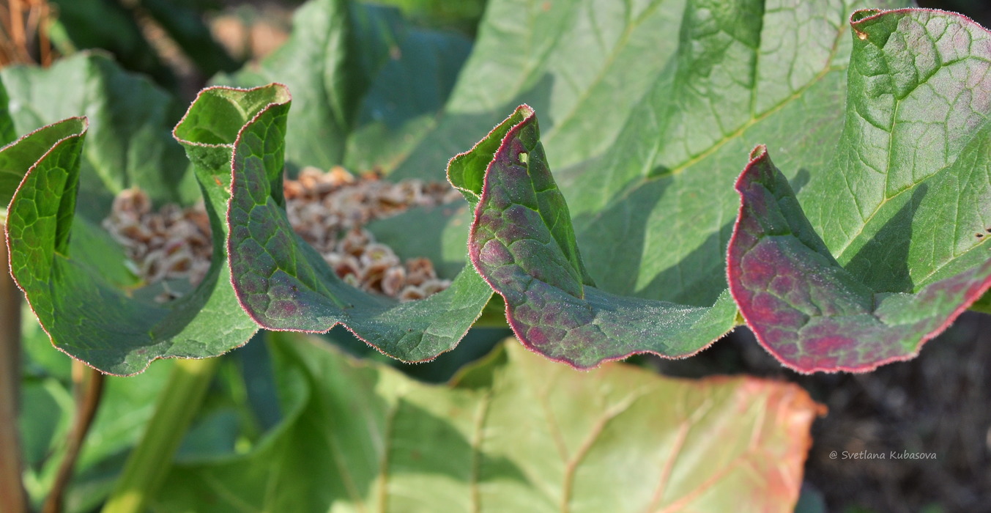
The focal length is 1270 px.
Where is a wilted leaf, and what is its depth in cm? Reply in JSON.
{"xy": [511, 443], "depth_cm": 35.8}
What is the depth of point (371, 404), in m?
0.365
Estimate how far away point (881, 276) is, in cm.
24.6
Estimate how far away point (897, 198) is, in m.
0.254
